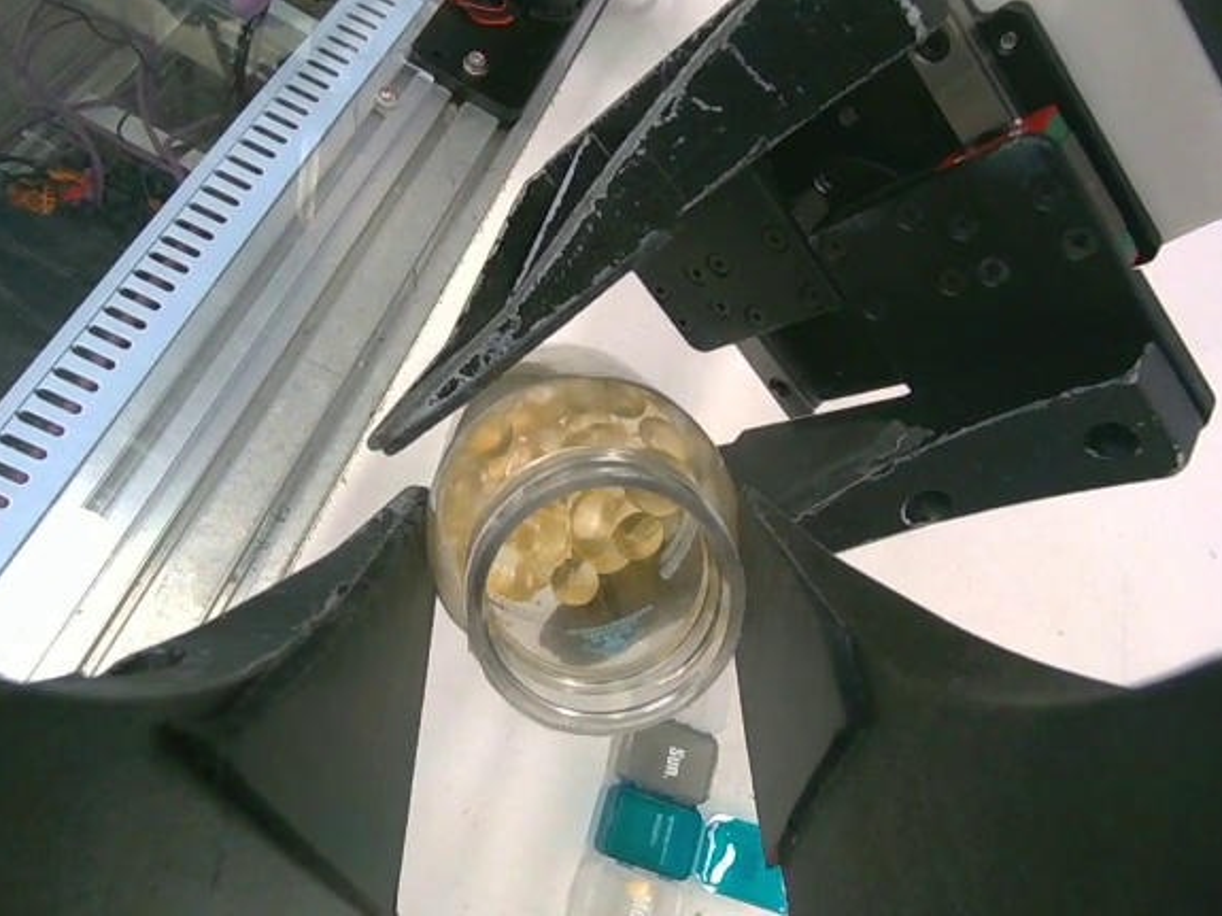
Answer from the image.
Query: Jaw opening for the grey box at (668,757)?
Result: 2.8 cm
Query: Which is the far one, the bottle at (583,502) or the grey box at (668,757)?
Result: the grey box
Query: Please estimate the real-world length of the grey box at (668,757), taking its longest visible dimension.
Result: 4.0 cm
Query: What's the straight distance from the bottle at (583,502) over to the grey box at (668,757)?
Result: 26.4 cm
